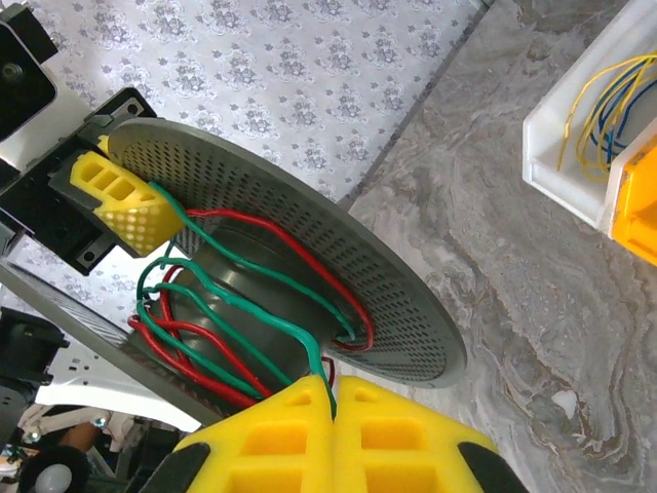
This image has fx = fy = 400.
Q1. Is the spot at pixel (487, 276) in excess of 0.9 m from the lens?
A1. No

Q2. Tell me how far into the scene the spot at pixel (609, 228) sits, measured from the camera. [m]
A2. Roughly 0.314 m from the viewpoint.

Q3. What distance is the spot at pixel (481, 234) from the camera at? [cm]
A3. Maybe 47.2 cm.

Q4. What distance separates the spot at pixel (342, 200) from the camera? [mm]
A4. Somewhere near 836 mm.

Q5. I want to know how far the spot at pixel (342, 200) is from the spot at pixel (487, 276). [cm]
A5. Close to 44.1 cm.

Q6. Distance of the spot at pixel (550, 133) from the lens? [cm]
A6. That's 38.4 cm.

